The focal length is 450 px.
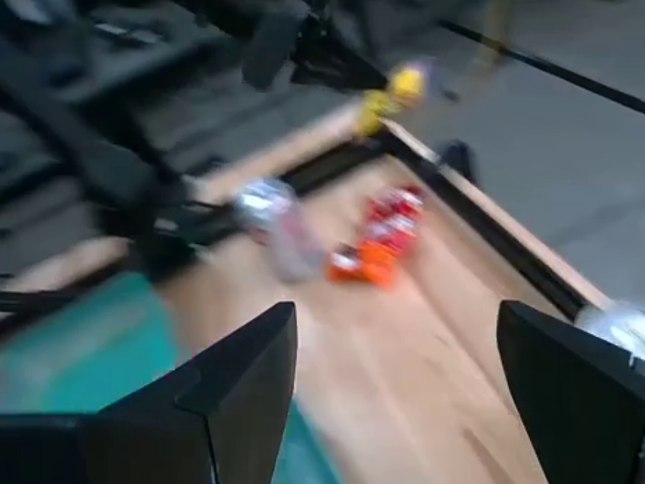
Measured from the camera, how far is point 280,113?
2.820m

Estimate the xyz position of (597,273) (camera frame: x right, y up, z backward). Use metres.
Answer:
(0.869, -0.101, -1.347)

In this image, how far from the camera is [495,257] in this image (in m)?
0.478

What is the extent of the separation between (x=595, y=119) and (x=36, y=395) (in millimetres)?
2098

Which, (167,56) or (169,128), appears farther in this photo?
(169,128)

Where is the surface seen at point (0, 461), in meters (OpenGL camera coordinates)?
(-0.025, -0.017, -0.038)

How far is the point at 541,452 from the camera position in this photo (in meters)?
0.083

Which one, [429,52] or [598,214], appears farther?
[429,52]

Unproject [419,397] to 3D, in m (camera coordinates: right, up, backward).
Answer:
(0.089, -0.142, -0.405)

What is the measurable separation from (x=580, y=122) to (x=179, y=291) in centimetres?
188.5

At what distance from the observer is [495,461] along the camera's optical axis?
345 mm

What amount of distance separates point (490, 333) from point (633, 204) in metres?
1.418

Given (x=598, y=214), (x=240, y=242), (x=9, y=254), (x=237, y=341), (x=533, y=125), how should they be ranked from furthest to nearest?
(x=9, y=254) > (x=533, y=125) > (x=598, y=214) > (x=240, y=242) > (x=237, y=341)

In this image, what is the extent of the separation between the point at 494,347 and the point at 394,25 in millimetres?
3306

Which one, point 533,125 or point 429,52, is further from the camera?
point 429,52

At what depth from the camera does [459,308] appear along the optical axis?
1.482 feet

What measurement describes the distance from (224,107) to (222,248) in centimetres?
272.2

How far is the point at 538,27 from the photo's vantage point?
2.520 m

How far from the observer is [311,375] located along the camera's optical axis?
46.2 cm

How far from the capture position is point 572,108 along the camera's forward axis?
6.338 ft

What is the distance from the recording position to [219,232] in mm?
669

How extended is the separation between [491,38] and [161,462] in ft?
9.870

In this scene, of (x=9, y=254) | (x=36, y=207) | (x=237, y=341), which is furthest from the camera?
(x=36, y=207)
